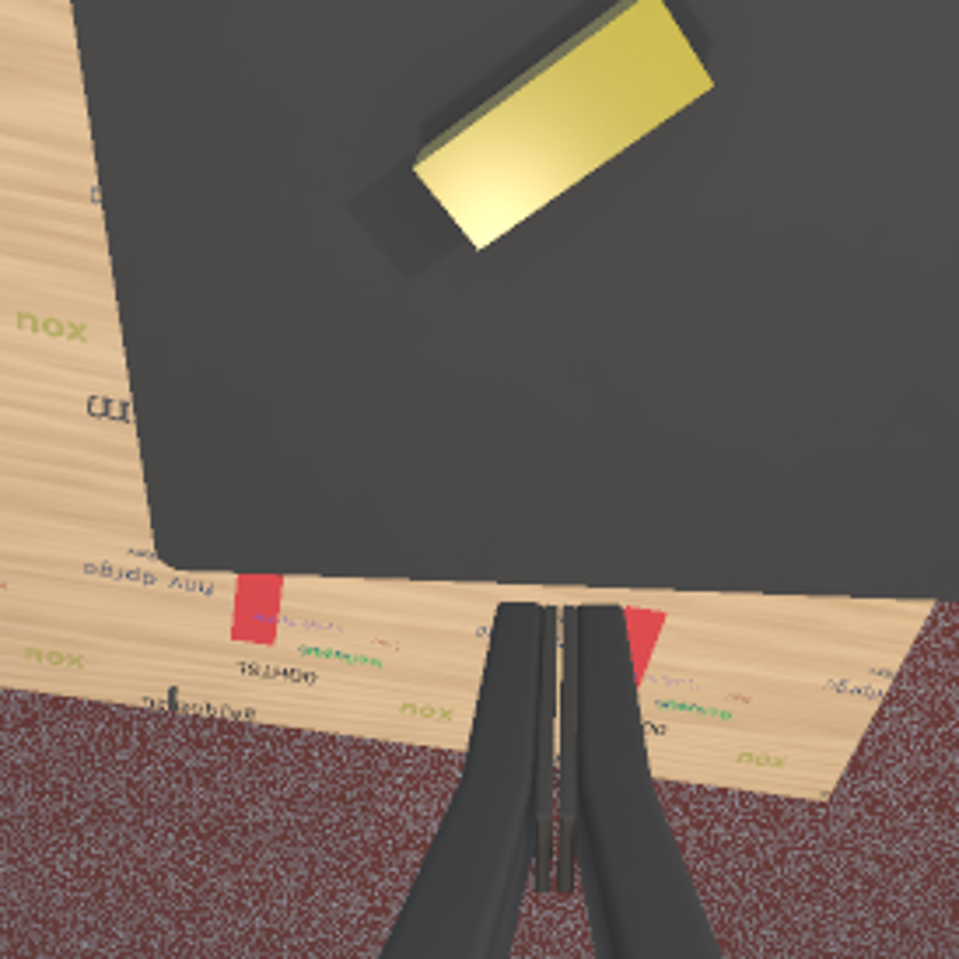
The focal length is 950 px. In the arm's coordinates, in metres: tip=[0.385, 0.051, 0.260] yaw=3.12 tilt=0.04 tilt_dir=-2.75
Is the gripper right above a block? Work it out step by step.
Block: at (565, 117)
Where the gripper would land: (542, 139)
Offset right in the image ~ 0.009 m
Offset up in the image ~ 0.008 m
Image right, in the arm's axes = (cos(yaw), sin(yaw)) = (cos(3.12), sin(3.12)) = (-1.000, 0.022)
Image up, in the arm's axes = (-sin(yaw), cos(yaw)) = (-0.022, -1.000)
Move = offset right * image right + offset up * image up = 0.009 * (-1.000, 0.022) + 0.008 * (-0.022, -1.000) = (-0.009, -0.008) m
New position = tip + move = (0.385, 0.051) + (-0.009, -0.008) = (0.376, 0.043) m
Length of the move = sqrt((-0.009)**2 + (-0.008)**2) = 0.012 m
Lined up (within 0.02 m)? 0.012 < 0.02, so yes
